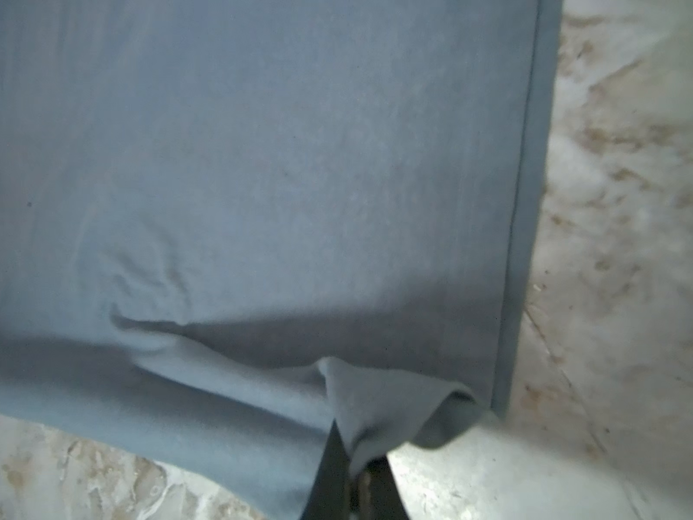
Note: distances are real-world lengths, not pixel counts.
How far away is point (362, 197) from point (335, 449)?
0.10 meters

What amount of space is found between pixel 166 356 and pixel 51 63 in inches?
11.37

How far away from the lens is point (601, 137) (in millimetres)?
107

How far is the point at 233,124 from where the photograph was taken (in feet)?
0.57

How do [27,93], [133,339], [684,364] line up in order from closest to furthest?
1. [684,364]
2. [133,339]
3. [27,93]

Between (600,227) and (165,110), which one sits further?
(165,110)

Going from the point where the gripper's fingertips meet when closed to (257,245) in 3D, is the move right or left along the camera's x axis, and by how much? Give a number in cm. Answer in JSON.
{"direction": "left", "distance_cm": 4.9}

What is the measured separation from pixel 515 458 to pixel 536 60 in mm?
150

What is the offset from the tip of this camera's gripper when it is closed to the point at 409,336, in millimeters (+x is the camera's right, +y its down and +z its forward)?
(26, -18, 35)

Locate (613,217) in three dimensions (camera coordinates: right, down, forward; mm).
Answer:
(99, -15, 104)

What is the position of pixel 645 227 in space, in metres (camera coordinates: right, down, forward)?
(0.107, -0.011, 0.100)

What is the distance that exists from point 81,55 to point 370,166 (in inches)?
11.24

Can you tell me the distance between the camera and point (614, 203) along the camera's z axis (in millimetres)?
105

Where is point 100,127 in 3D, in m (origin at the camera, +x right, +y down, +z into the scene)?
(-0.191, -0.097, 0.231)

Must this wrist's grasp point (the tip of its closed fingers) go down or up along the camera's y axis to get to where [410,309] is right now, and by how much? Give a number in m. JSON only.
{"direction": "up", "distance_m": 0.029}

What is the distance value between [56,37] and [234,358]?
33.0 centimetres

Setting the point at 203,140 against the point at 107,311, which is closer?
the point at 203,140

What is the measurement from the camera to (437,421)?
0.401 feet

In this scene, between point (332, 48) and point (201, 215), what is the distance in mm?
114

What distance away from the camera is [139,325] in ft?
0.64

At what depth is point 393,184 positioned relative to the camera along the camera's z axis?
0.13 meters

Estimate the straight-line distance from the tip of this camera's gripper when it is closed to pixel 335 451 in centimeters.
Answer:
2.1

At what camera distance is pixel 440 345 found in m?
0.12

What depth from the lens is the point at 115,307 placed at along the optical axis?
0.20 metres

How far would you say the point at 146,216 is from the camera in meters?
0.20

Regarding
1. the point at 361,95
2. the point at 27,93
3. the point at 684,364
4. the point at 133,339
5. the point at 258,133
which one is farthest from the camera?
the point at 27,93

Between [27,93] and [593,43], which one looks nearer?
[593,43]
